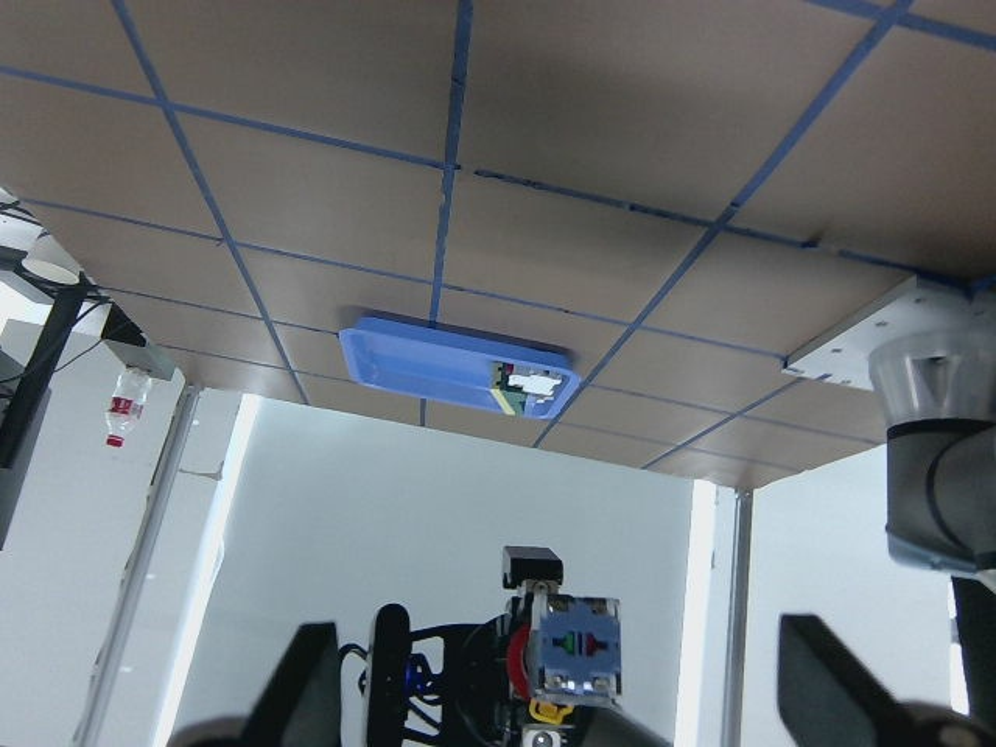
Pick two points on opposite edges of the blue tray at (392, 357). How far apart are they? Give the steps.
Actual size ≈ 33.0 cm
Edges: (343, 347), (573, 390)
Apparent size = √((573 - 343)² + (390 - 347)²) = 234 px
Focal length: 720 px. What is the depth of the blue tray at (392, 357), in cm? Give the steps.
Distance = focal length · actual size / apparent size = 720 · 33.0 / 234 = 101.5 cm
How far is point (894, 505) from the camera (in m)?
0.703
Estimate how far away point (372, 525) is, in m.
2.387
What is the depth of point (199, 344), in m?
1.203
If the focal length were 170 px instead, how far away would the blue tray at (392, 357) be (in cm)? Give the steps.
Distance = focal length · actual size / apparent size = 170 · 33.0 / 234 = 24.0 cm
